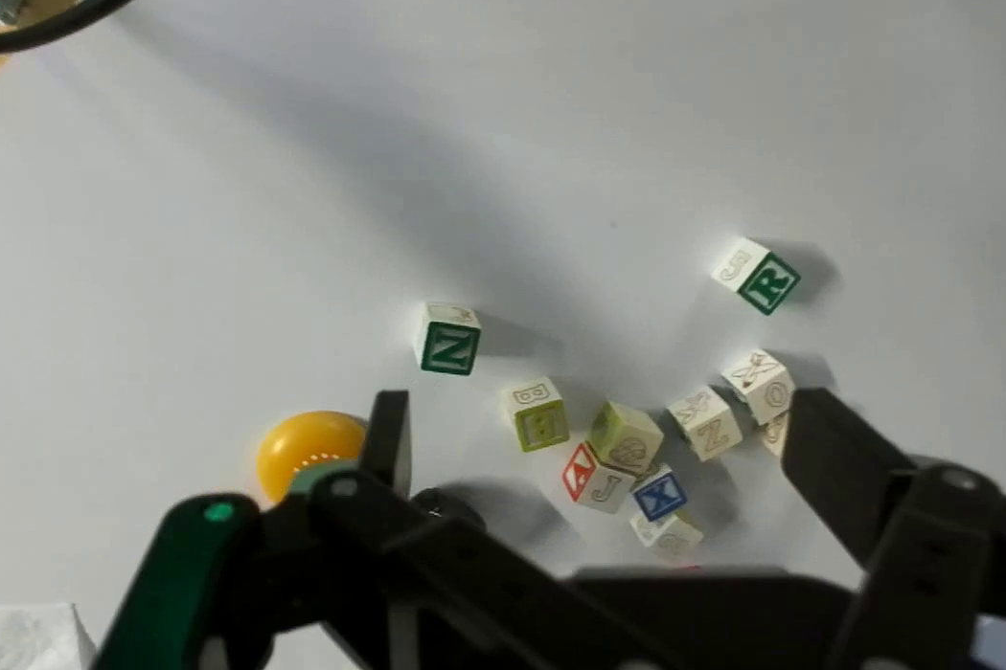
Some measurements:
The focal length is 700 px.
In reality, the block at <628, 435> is 43 mm wide.
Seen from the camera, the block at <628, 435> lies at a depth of 427 mm.
